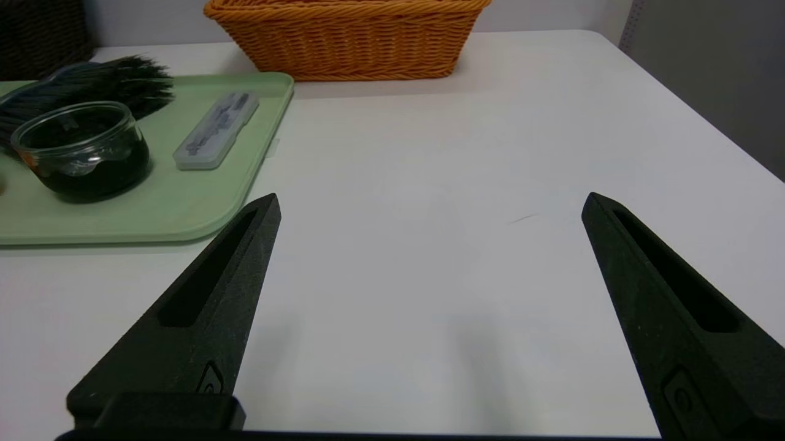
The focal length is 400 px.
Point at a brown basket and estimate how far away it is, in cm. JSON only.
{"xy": [322, 40], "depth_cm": 40.7}
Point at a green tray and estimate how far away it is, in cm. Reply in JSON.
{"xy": [178, 207], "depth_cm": 28.9}
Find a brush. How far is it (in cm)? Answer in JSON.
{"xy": [129, 80], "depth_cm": 37.9}
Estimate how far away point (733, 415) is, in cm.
6.2
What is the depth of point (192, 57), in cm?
52.7
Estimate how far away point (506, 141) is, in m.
0.341
